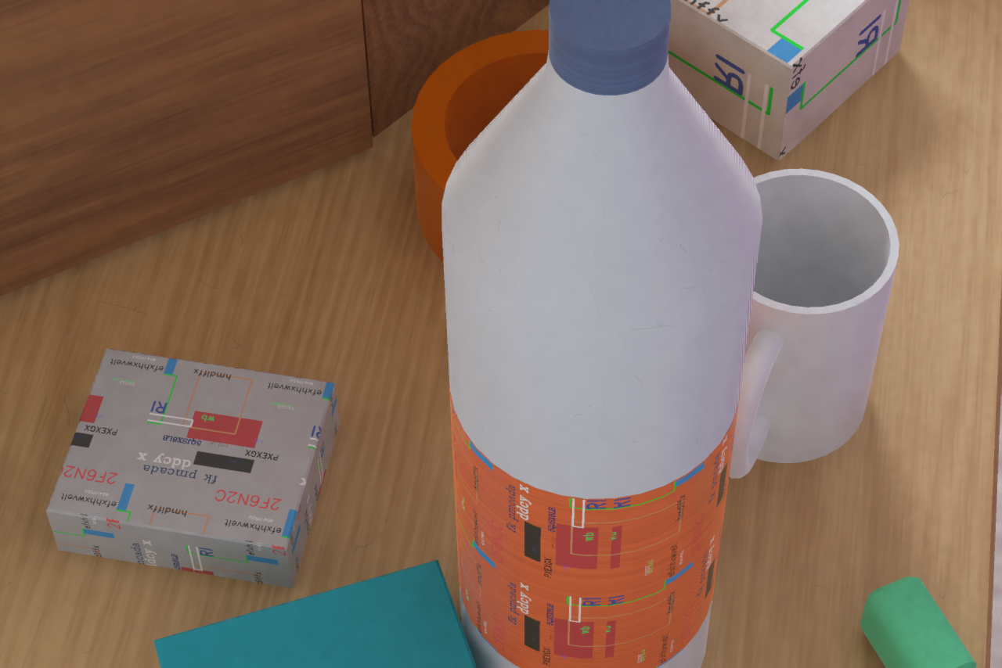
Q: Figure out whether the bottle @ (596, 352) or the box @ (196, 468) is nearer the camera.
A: the bottle
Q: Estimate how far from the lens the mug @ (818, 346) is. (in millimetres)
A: 776 mm
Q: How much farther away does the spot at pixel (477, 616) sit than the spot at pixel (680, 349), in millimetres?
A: 148 mm
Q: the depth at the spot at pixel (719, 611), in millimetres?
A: 798 mm
